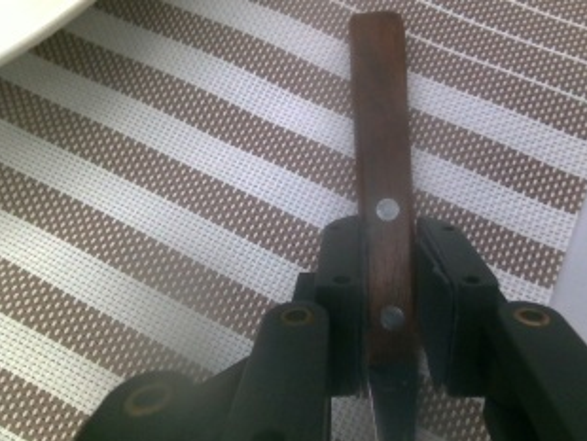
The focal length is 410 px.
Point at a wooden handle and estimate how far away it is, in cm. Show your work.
Pixel: (375, 27)
Edges: (359, 189), (412, 186)
Size in the image = √((412 − 359)² + (189 − 186)²) = 53 px
Actual size ≈ 1.2 cm
Depth = focal length × actual size / size in the image = 410 × 1.2 / 53 = 9.3 cm
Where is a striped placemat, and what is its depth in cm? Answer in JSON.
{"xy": [152, 175], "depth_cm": 11.5}
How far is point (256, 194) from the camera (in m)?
0.113
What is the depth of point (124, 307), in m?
0.106
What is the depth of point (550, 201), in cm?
11.1
